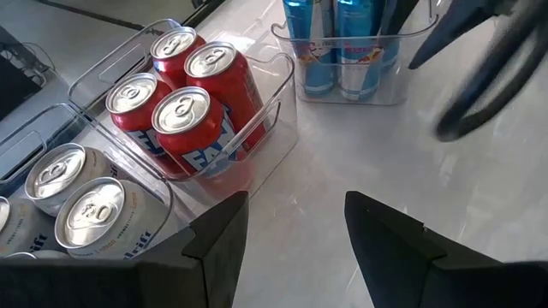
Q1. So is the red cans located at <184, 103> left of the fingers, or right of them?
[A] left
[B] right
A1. A

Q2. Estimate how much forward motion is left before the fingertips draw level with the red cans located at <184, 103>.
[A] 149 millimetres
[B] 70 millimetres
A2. A

